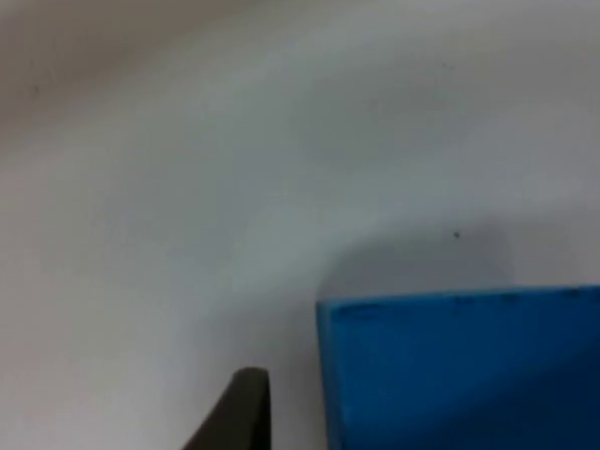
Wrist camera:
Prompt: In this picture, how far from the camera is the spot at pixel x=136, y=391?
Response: 14.5 cm

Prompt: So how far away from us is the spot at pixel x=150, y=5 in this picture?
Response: 15.8 cm

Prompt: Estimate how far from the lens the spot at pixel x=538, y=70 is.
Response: 16.2 cm

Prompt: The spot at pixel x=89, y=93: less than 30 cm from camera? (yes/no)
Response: yes

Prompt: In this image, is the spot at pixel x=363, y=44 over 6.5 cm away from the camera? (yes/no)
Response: yes

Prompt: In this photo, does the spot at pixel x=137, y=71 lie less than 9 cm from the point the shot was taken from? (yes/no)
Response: no

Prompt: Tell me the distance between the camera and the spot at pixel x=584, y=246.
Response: 15.6 cm

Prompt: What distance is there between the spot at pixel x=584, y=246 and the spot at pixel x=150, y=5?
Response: 12.6 cm

